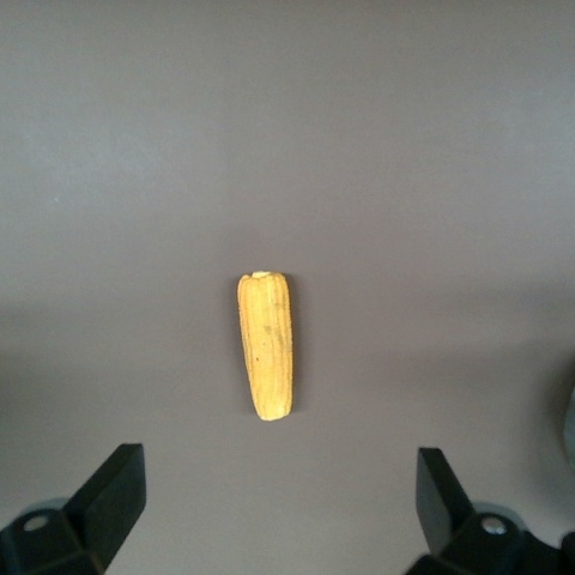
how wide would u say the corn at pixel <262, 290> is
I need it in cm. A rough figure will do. 5 centimetres
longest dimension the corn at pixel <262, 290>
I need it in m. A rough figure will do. I make the corn at pixel <262, 290> about 0.15 metres.
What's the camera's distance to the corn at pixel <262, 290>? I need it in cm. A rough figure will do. 45 centimetres, roughly.
